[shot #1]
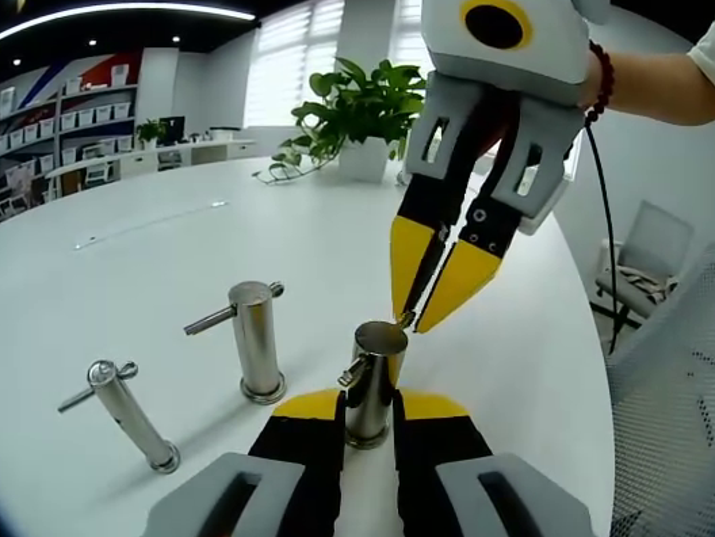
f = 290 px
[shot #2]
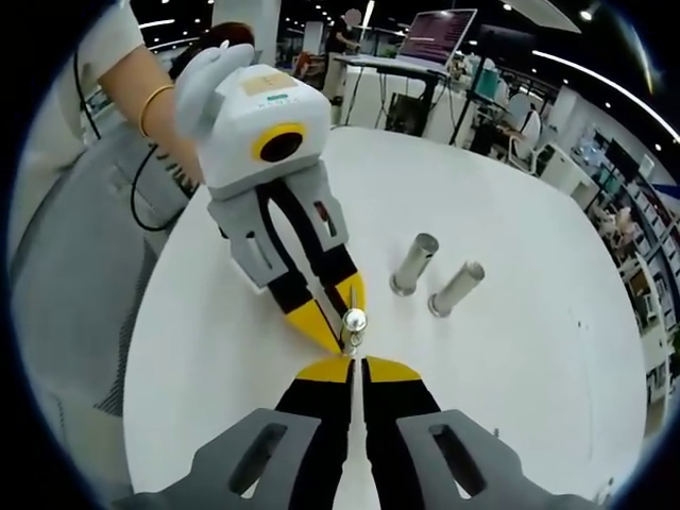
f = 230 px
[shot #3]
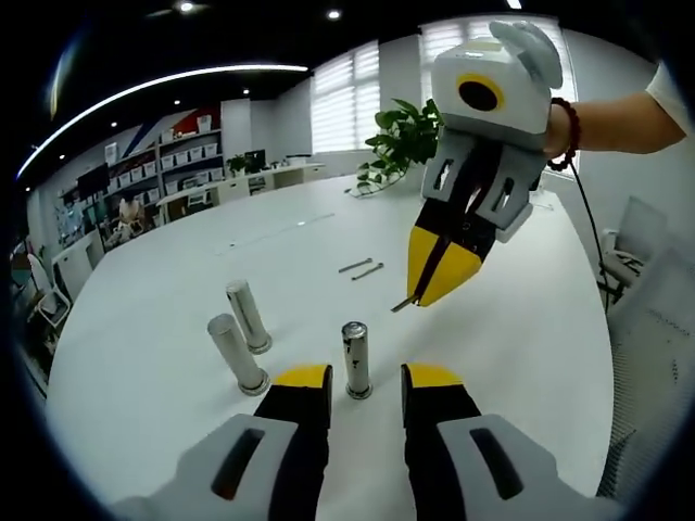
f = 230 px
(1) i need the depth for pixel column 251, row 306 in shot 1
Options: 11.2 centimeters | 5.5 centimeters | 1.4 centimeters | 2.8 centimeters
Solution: 11.2 centimeters
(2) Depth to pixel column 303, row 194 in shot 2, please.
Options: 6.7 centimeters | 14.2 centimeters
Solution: 14.2 centimeters
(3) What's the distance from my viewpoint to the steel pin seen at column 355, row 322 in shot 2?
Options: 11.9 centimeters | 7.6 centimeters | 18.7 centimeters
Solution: 11.9 centimeters
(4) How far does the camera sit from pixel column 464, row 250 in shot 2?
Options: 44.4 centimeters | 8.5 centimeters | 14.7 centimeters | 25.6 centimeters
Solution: 25.6 centimeters
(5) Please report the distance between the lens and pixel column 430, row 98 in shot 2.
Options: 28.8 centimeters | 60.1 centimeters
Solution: 60.1 centimeters
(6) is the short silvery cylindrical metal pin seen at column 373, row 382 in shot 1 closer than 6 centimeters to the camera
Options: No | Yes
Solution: No
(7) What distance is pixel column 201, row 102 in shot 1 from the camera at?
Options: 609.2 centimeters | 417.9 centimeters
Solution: 417.9 centimeters
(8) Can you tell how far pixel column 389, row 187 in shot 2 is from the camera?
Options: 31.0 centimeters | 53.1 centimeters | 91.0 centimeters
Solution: 31.0 centimeters
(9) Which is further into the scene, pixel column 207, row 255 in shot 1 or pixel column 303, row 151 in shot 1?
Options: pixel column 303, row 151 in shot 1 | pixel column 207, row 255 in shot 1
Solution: pixel column 303, row 151 in shot 1
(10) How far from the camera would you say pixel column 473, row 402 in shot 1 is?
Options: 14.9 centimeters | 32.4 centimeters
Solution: 14.9 centimeters
